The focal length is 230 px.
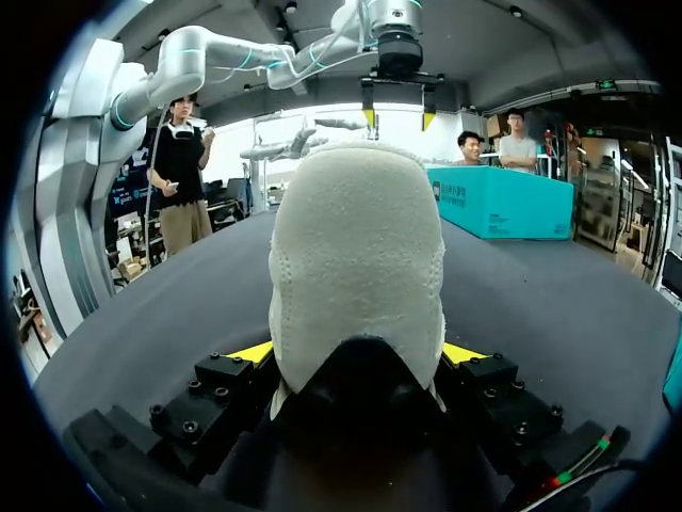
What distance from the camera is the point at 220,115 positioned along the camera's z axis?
3709mm

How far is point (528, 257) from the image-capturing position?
0.934 ft

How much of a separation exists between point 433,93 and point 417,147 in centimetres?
452.6

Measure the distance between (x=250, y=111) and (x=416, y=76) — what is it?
17.481ft

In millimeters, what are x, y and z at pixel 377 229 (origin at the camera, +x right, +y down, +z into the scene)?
(6, -10, 65)

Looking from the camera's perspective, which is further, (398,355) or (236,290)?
(236,290)

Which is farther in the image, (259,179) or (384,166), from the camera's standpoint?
(259,179)

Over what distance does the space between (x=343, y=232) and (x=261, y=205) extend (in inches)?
88.00

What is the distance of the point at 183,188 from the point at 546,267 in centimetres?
176.8

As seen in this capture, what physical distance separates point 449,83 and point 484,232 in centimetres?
551.9

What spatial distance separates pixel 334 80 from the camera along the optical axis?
3.65 metres

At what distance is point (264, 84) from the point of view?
3.52 m

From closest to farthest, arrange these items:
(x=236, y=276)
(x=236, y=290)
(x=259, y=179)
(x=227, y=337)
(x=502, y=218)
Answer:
(x=227, y=337) → (x=236, y=290) → (x=236, y=276) → (x=502, y=218) → (x=259, y=179)

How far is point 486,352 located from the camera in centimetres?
12.9

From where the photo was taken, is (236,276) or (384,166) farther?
(236,276)

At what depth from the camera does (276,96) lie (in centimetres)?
372.2

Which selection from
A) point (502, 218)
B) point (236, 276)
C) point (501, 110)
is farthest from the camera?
point (501, 110)

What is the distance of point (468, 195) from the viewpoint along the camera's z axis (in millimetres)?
414

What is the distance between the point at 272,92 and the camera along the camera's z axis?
3.67m

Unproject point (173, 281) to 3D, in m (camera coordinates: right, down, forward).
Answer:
(-0.284, 0.028, 0.258)

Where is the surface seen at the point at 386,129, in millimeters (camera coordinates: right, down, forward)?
(595, -2774, 4069)

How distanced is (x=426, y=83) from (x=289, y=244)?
0.39 metres

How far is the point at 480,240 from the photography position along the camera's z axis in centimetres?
37.0
